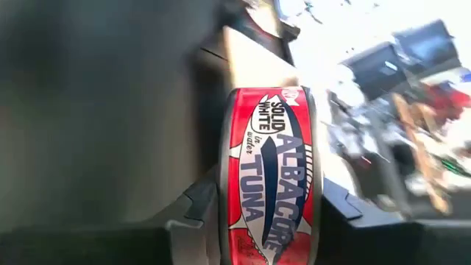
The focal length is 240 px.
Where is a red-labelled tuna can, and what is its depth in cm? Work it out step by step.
Position in the image: (270, 176)
Edges: (220, 175), (321, 175)
Span in pixels = 321 - 220 = 101 px
Real span ≈ 3.2 cm
Depth = focal length × real span / span in pixels = 240 × 3.2 / 101 = 7.6 cm
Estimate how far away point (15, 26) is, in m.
0.17
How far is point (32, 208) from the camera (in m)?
0.14
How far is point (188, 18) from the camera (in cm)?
31.1
